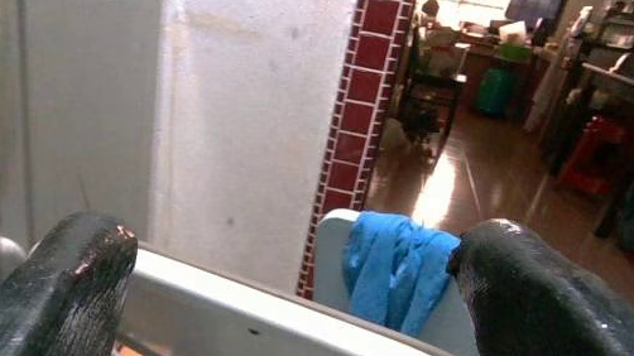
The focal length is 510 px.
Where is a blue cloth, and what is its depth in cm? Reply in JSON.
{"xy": [393, 259], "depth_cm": 65.7}
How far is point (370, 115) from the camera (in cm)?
77.3
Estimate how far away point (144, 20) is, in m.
0.802
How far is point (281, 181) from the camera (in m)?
0.891
